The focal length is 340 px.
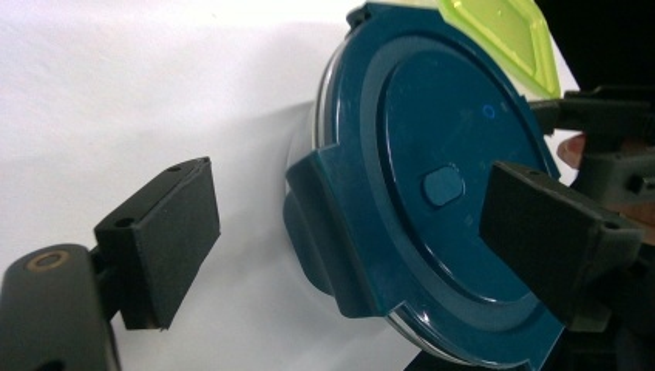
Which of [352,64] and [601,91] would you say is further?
[601,91]

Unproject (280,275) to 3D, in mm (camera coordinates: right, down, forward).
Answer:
(-21, 40, 148)

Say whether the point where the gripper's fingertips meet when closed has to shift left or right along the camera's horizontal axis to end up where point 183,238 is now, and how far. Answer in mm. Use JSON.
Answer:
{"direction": "left", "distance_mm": 39}

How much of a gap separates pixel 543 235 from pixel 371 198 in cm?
4.4

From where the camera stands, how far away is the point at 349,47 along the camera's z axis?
0.115 meters

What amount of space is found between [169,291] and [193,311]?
0.058 meters

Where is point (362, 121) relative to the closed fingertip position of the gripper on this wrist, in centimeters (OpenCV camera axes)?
(0.7, -1.6, 0.1)

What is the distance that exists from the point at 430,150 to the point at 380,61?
0.038 m

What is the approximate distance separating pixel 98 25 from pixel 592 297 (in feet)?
0.598

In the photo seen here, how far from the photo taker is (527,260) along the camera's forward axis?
7.8 centimetres

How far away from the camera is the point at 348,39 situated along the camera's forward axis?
4.64 inches

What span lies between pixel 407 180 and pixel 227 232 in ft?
0.255

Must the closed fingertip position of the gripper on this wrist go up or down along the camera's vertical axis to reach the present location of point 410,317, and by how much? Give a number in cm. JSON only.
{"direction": "down", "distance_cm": 4.3}

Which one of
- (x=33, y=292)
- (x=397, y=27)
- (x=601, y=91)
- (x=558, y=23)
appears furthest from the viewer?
(x=558, y=23)

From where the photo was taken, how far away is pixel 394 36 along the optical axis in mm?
133

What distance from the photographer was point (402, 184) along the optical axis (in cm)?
10.9

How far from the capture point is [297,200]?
10.3cm

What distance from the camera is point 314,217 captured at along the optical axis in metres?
0.099

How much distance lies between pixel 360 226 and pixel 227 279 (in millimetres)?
69

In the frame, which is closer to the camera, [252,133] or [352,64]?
[352,64]

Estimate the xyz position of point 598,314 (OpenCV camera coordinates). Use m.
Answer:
(0.052, 0.025, 0.064)

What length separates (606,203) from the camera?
0.147m

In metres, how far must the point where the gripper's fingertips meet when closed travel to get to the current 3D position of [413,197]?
0.025

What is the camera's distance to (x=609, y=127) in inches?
8.04

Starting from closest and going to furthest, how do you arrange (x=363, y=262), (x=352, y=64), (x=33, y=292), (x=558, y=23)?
(x=33, y=292) < (x=363, y=262) < (x=352, y=64) < (x=558, y=23)

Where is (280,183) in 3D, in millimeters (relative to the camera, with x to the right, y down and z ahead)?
(-23, -1, 162)

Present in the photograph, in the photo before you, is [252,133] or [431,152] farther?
[252,133]
